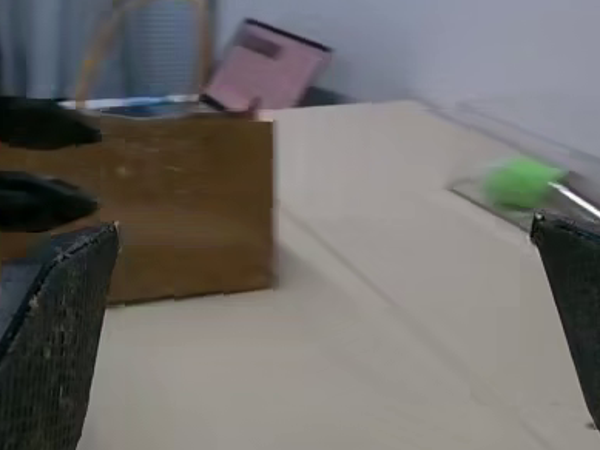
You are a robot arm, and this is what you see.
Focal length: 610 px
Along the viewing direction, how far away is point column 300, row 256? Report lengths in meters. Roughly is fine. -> It's 0.48 meters away.
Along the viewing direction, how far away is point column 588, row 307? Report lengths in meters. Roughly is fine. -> It's 0.09 meters away.
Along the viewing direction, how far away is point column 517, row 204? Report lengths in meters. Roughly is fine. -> It's 0.58 meters away.
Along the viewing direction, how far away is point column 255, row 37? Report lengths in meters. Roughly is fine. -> It's 1.23 meters away.
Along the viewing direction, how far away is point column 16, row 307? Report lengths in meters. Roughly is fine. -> It's 0.07 meters away.
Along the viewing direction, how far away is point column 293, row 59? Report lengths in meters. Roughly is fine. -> It's 1.09 meters away.
